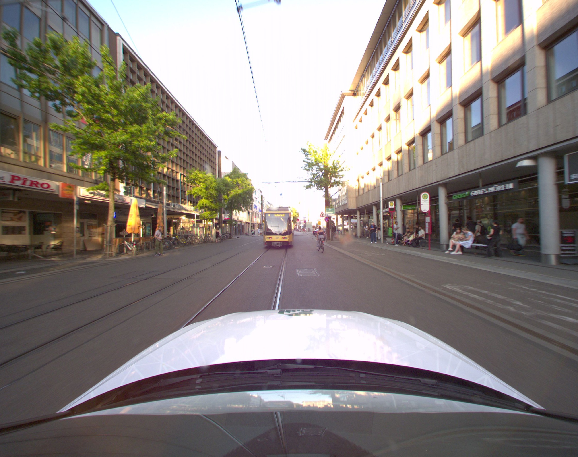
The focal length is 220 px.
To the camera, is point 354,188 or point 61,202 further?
point 354,188

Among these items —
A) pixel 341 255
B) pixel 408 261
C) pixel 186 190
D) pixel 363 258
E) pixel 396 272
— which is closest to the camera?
pixel 396 272

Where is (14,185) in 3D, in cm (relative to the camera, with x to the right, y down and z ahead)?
(-1158, -172, 899)

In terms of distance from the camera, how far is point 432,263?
886 centimetres

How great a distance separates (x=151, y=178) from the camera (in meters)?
13.3

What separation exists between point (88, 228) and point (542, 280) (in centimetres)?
2369

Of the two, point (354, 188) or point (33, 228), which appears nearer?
point (33, 228)

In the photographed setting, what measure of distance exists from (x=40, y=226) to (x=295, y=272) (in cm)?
1659

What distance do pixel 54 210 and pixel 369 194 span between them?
24916 millimetres

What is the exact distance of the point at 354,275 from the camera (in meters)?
7.11

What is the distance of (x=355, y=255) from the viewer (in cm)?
1241

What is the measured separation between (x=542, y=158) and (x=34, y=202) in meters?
23.5

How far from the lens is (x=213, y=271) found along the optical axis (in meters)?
8.19

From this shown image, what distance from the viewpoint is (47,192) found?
10282 millimetres

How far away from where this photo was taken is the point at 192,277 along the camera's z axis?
726 centimetres

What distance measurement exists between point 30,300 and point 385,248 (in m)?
16.1

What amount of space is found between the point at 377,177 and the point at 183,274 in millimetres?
19127

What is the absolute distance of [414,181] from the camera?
14748 millimetres

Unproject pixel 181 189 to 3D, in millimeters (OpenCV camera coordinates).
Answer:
(-14708, -4943, 28496)

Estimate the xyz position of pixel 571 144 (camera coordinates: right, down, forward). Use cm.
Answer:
(880, -257, 683)

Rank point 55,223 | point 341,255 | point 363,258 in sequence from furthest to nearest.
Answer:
point 55,223
point 341,255
point 363,258

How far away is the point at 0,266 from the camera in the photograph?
30.3 feet
